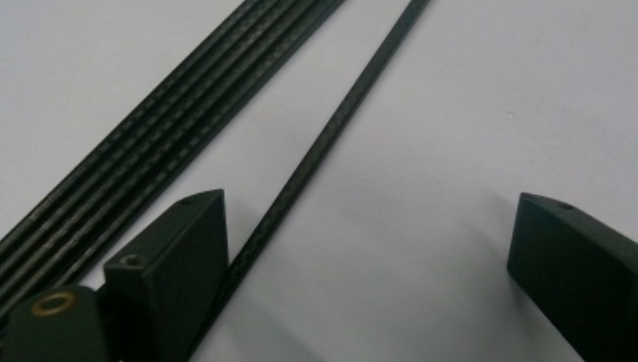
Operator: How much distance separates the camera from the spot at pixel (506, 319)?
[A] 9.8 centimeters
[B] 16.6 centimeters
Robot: [A] 9.8 centimeters
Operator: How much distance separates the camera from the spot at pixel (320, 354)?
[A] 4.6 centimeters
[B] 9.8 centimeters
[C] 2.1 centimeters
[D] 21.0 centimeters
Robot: [B] 9.8 centimeters
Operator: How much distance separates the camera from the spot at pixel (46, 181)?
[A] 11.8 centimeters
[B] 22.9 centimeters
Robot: [A] 11.8 centimeters
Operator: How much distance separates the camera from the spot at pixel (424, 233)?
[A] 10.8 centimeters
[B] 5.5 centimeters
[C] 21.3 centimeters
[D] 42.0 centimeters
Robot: [A] 10.8 centimeters
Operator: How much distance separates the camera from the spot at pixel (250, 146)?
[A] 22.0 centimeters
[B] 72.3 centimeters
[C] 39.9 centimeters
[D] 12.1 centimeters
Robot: [D] 12.1 centimeters
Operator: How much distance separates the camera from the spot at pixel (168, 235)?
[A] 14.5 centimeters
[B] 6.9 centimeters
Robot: [B] 6.9 centimeters
